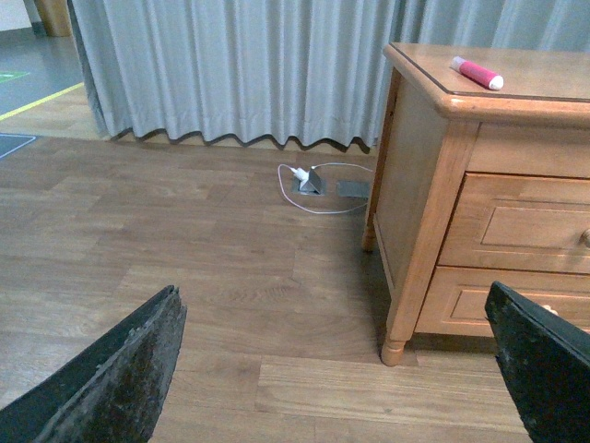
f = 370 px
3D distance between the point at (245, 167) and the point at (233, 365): 0.86 meters
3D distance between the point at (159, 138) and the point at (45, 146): 0.45 meters
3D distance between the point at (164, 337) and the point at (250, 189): 1.19 meters
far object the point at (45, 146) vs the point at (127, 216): The point at (45, 146)
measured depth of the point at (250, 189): 1.26 meters
